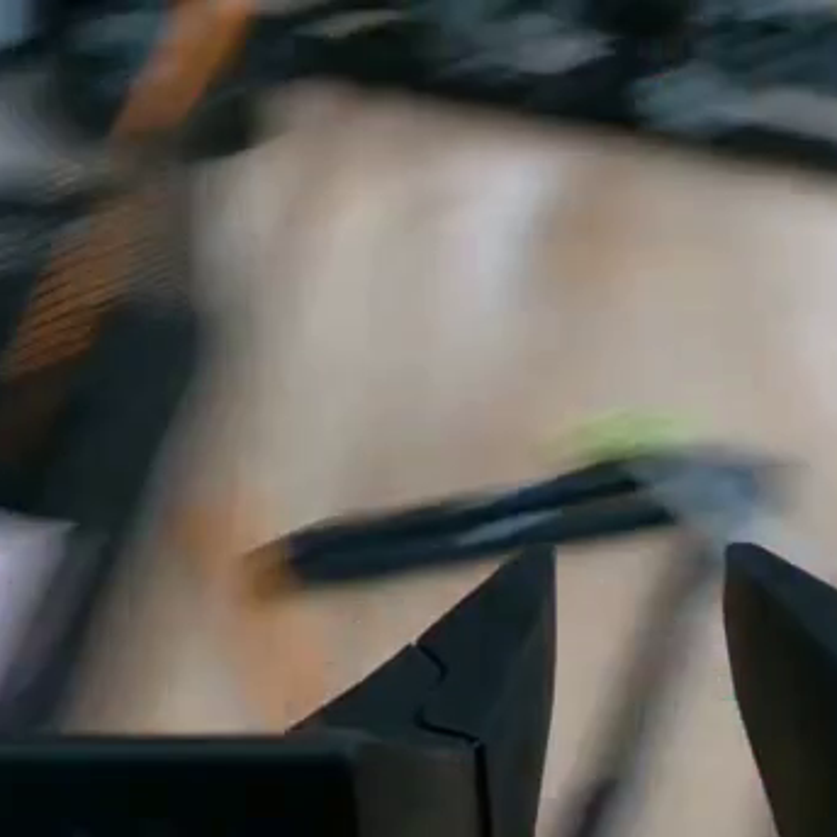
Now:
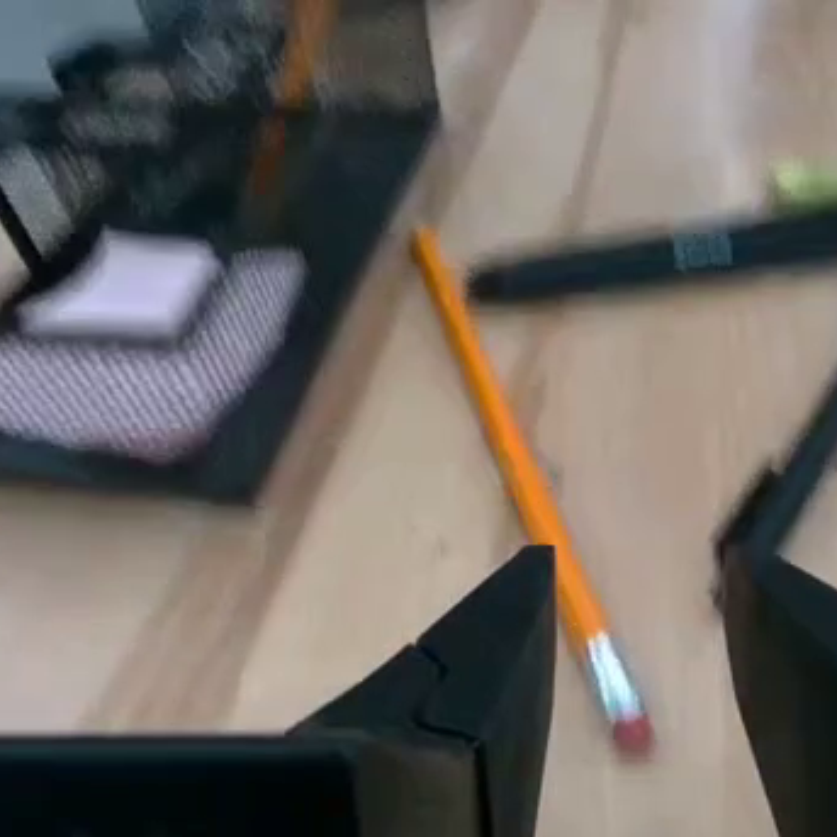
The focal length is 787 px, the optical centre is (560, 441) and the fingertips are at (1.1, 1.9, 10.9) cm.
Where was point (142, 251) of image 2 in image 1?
out of view
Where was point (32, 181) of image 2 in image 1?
out of view
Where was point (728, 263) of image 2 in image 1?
[509, 540]
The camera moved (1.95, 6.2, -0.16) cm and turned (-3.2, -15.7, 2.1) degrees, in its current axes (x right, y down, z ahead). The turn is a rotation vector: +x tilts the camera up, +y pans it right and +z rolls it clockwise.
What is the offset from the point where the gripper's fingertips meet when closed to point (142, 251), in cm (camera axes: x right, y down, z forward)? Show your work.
Match in image 1: out of view, so can't triangulate
Depth ≈ 24.1 cm
Right of the camera ≈ -13.0 cm
Down from the camera ≈ -5.9 cm
Offset = (right, down, depth) - fingertips = (-13.0, -5.9, 24.1) - (1.1, 1.9, 10.9) = (-14.1, -7.8, 13.2) cm
If I closed now, would that point be between the fingertips? no
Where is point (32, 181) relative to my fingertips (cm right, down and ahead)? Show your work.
Match in image 1: out of view, so can't triangulate
Depth ≈ 23.7 cm
Right of the camera ≈ -16.1 cm
Down from the camera ≈ -8.0 cm
Offset = (right, down, depth) - fingertips = (-16.1, -8.0, 23.7) - (1.1, 1.9, 10.9) = (-17.2, -9.9, 12.8) cm
If I closed now, would that point be between the fingertips? no
